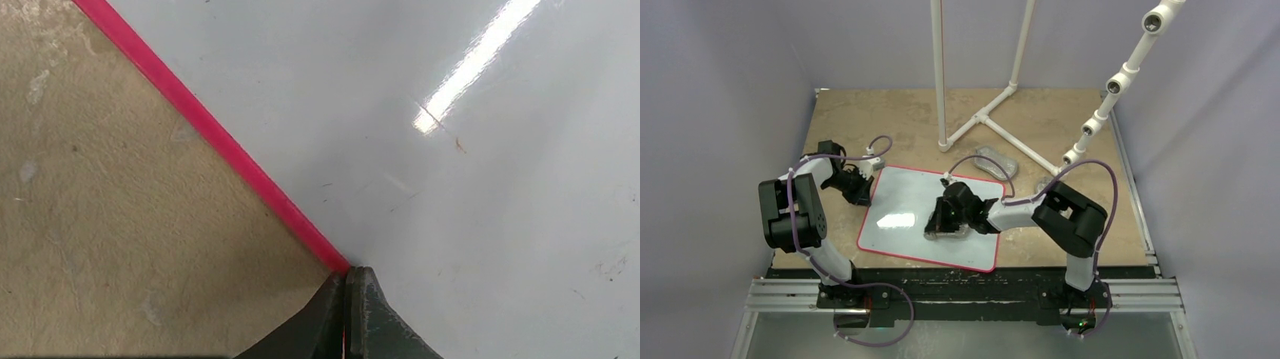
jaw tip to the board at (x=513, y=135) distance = 3 in
